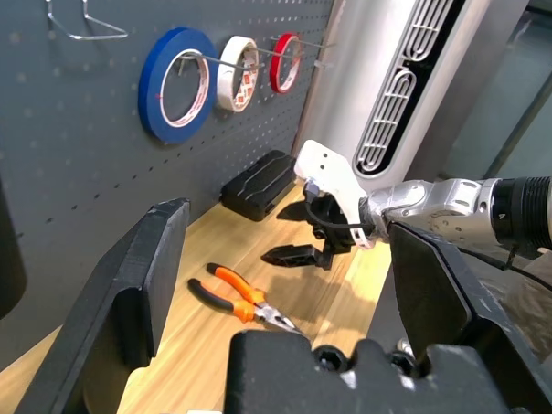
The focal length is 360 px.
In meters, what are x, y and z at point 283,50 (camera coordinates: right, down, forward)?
(0.010, -0.222, 0.511)

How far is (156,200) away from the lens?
1.339ft

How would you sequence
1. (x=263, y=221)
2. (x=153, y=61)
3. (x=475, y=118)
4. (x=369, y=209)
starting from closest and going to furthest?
(x=153, y=61) < (x=369, y=209) < (x=263, y=221) < (x=475, y=118)

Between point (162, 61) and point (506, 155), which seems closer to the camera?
point (162, 61)

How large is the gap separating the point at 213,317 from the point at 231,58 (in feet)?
0.97

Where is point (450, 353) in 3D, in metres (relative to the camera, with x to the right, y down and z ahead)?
(0.031, 0.027, 0.066)

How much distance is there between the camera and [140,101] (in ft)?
1.07

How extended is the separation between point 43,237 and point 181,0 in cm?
24.4

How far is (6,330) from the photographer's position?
28.8 centimetres

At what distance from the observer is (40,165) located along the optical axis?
26.4 cm

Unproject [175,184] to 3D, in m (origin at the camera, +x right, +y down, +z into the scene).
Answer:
(-0.121, -0.028, 0.433)

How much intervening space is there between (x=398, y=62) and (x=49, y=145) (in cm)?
80.1

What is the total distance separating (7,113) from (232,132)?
12.19 inches

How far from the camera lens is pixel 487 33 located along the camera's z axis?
100.8 centimetres

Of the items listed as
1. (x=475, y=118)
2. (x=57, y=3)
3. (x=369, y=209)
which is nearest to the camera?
(x=57, y=3)

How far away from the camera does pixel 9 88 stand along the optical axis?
225mm

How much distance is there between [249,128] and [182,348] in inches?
12.95

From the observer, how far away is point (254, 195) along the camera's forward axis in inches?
22.16

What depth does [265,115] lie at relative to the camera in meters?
0.60

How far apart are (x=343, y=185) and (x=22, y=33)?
0.991 feet

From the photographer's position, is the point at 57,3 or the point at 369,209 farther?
the point at 369,209

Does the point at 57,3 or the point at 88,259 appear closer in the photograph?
the point at 57,3

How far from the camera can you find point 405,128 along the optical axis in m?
1.00
